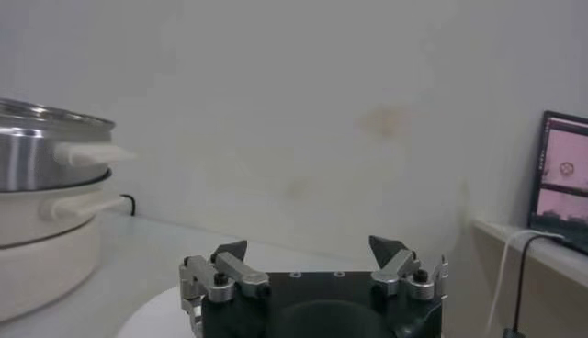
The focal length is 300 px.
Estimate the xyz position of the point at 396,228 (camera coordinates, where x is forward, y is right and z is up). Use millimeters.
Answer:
(680, 225, -120)

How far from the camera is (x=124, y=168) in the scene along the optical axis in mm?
684

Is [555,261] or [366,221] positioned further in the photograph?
[366,221]

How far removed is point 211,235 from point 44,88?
0.500 meters

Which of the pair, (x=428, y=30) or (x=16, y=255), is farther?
(x=428, y=30)

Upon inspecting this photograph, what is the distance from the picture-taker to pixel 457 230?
0.681 meters

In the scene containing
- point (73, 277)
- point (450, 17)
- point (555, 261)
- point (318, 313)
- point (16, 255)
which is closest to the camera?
point (318, 313)

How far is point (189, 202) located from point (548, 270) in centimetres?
67.0

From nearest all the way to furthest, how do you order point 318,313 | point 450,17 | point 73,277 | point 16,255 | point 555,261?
point 318,313 < point 16,255 < point 73,277 < point 555,261 < point 450,17

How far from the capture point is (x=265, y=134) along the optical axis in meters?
0.668

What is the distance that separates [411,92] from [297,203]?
0.347 m

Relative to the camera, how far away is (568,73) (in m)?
0.652

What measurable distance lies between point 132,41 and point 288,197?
48.6 centimetres

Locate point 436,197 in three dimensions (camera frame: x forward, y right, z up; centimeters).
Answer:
(67.4, 31.4, -5.2)

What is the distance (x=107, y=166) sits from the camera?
428 millimetres

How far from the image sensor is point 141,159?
67.9cm

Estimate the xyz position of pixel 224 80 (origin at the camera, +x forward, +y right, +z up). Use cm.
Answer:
(66.4, -15.7, 20.7)

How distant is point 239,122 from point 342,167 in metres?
0.248

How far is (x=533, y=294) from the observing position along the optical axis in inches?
19.15

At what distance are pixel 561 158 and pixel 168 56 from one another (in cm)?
89.0

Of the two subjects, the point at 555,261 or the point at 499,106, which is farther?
the point at 499,106

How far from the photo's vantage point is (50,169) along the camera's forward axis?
1.045ft

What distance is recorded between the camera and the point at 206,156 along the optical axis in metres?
0.675
